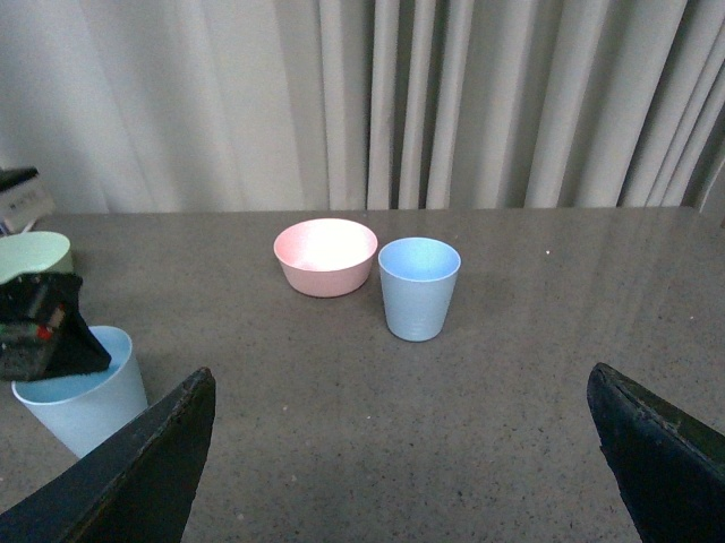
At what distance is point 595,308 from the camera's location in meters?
0.497

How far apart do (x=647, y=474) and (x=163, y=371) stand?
1.366ft

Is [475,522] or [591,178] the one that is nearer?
[475,522]

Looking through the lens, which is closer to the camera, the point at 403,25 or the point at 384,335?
the point at 384,335

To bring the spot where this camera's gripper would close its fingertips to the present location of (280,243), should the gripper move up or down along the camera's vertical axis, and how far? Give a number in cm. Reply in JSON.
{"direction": "up", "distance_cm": 6.2}

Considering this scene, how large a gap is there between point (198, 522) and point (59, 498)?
0.283 m

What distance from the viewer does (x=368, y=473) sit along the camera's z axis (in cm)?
33.1

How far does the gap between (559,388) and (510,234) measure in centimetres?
29.3

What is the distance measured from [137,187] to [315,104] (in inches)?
12.20

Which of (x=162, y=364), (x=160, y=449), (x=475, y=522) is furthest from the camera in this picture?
(x=162, y=364)

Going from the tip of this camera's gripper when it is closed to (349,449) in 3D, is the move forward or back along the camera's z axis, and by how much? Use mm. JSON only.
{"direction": "forward", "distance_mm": 248}

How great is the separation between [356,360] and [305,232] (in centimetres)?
21.0

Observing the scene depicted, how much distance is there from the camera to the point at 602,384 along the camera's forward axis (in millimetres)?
95

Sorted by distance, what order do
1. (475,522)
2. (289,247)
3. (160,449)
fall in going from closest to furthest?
(160,449), (475,522), (289,247)

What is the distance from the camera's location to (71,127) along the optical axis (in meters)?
0.651

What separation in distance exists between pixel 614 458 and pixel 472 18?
59.4 centimetres

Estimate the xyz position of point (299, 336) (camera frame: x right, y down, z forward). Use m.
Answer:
(-0.064, 0.061, 0.459)

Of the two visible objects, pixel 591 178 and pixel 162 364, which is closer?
pixel 162 364

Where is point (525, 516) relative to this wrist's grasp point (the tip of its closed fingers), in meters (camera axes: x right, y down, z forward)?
(0.102, 0.140, 0.203)

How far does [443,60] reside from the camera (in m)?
0.584

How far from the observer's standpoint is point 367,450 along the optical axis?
0.348 metres

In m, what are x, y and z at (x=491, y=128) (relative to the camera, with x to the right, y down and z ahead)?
(0.186, -0.216, 0.653)

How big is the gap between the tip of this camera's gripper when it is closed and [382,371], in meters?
0.324

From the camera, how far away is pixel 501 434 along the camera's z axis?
359 millimetres

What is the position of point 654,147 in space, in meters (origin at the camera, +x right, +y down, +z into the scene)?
(0.418, -0.186, 0.641)

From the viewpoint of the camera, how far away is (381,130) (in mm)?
636

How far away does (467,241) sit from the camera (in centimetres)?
62.6
